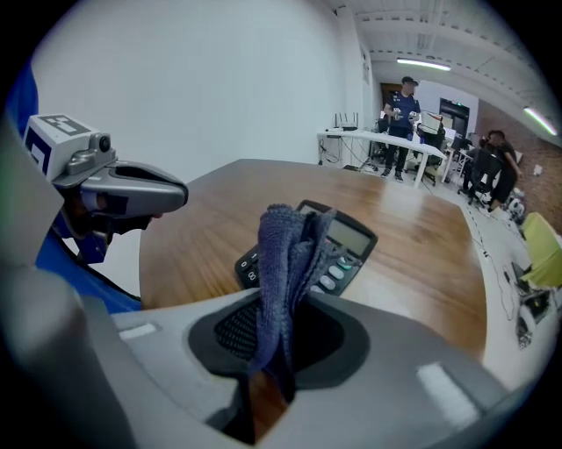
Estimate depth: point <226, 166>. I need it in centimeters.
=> 66.8 cm.
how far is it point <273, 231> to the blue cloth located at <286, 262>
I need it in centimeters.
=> 2.0 cm.
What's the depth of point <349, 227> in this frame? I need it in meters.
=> 0.149 m.
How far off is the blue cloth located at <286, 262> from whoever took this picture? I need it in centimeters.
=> 7.4 cm.
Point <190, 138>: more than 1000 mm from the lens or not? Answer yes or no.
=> No.
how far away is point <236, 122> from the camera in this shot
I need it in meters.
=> 0.643 m.
